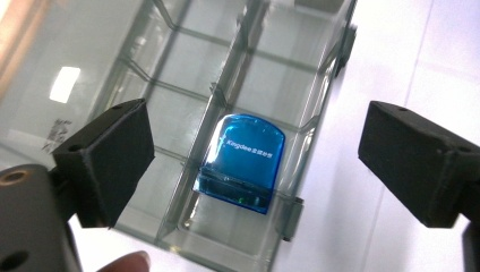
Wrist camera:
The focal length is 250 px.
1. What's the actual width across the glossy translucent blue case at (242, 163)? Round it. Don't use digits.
five centimetres
